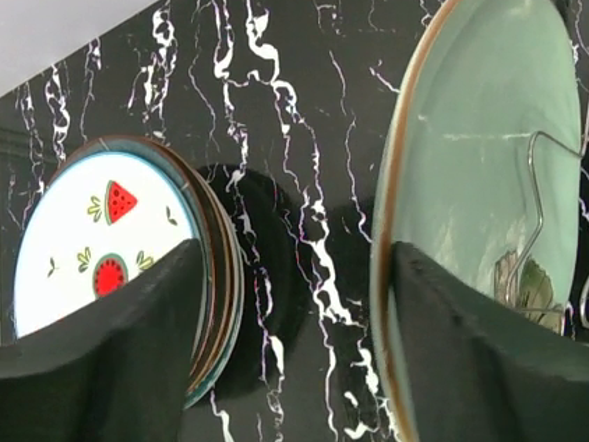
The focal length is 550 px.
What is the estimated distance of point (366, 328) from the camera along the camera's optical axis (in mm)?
368

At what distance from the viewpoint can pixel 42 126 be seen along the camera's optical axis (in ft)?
1.930

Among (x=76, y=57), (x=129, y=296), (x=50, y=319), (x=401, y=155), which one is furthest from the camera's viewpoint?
(x=76, y=57)

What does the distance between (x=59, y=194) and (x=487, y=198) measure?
36.0 centimetres

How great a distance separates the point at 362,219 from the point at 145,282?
27.8 centimetres

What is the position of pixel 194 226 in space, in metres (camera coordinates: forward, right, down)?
(0.367, -0.066, 0.003)

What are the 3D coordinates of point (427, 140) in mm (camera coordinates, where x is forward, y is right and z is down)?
(156, 39, -24)

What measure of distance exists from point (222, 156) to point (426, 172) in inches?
12.15

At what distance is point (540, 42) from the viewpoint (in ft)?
0.708

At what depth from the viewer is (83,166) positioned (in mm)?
436

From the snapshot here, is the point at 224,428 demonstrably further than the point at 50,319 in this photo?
No

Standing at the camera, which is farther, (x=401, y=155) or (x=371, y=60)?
(x=371, y=60)

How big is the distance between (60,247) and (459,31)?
1.284 ft

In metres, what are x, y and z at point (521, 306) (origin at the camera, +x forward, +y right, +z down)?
(0.258, 0.108, 0.040)

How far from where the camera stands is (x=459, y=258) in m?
0.196

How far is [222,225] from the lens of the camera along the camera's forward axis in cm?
37.8

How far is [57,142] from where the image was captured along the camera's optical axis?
570 millimetres

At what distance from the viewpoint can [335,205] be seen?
0.389 metres

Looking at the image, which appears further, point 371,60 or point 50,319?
point 50,319

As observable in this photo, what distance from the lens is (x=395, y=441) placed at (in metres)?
0.349

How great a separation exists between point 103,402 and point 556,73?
0.231 metres

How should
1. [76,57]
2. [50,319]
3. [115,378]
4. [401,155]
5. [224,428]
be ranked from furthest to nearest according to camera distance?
[76,57] → [50,319] → [224,428] → [401,155] → [115,378]

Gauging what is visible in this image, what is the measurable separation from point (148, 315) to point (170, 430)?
33mm
